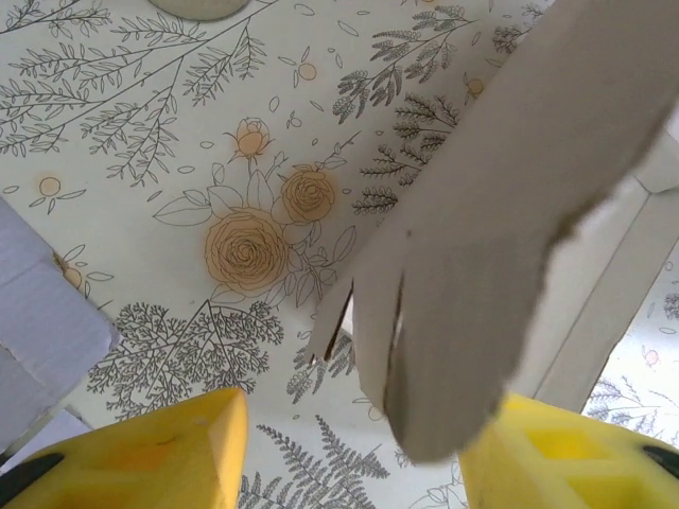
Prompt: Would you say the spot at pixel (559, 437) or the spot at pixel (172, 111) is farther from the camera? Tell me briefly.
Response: The spot at pixel (172, 111) is further away.

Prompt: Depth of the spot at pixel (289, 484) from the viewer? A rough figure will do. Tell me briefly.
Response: Close to 8 in.

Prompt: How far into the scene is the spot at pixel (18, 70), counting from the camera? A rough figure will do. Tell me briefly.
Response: The spot at pixel (18, 70) sits about 7 in away.

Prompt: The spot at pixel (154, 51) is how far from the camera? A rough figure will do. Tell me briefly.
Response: It's roughly 8 in from the lens.

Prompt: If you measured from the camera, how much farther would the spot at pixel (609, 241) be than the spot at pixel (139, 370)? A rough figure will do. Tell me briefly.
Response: Approximately 3 in.

